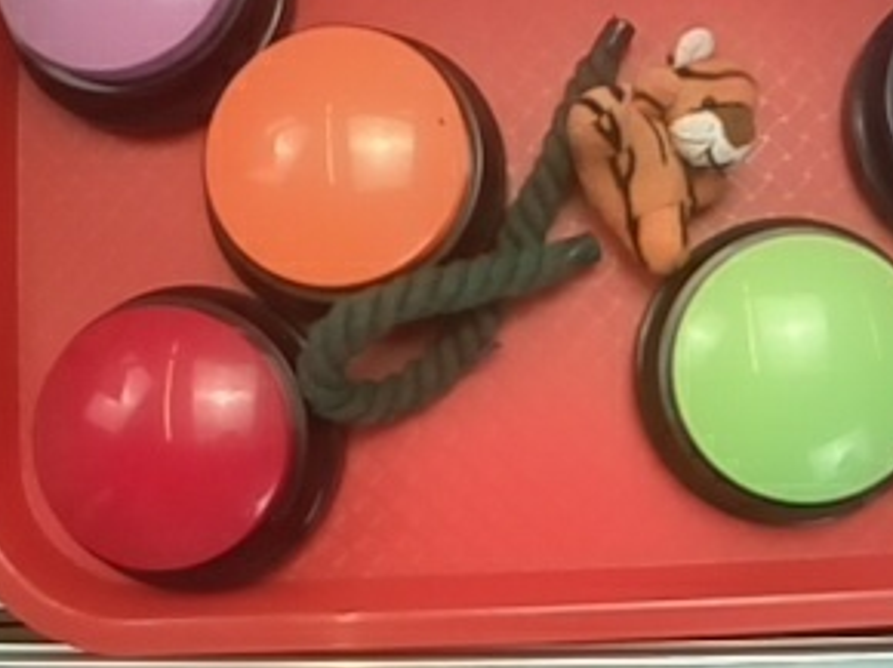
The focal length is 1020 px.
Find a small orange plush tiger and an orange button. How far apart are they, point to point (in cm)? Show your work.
Small orange plush tiger: at (657, 140), depth ~ 27.4 cm
Orange button: at (343, 146), depth ~ 26.8 cm
Gap across the image ~ 8.4 cm
Depth gap = 27.4 - 26.8 = 0.6 cm
Distance = sqrt(gap across the image**2 + depth gap**2) = sqrt(8.4**2 + 0.6**2) = 8.4 cm
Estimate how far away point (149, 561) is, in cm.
27.0
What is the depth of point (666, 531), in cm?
29.4
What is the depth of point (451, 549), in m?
0.29
